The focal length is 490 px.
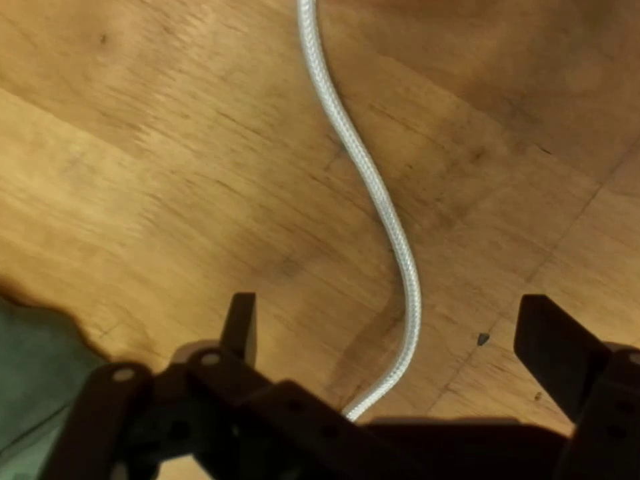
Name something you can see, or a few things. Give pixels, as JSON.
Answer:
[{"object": "thin white rope", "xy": [383, 199]}]

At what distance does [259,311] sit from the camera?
0.21 m

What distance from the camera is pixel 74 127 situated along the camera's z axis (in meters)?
0.18

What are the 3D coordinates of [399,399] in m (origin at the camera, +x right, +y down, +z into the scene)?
(0.036, 0.073, 0.227)

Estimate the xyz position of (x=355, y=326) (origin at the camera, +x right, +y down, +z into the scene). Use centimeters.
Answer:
(1.5, 3.7, 21.2)

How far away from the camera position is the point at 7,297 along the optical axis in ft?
0.65

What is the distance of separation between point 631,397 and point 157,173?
0.16 meters

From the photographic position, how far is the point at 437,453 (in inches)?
3.49

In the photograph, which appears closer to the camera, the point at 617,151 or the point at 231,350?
the point at 231,350

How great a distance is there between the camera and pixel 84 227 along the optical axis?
19.0 centimetres

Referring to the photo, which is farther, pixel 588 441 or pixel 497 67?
pixel 497 67

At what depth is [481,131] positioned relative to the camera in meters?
0.19

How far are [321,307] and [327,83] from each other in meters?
0.09

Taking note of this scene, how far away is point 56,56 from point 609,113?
20.3 centimetres

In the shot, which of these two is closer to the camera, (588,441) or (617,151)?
(588,441)

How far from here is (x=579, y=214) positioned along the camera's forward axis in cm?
20.1

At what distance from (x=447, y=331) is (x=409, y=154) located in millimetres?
80

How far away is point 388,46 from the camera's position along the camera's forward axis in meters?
0.17
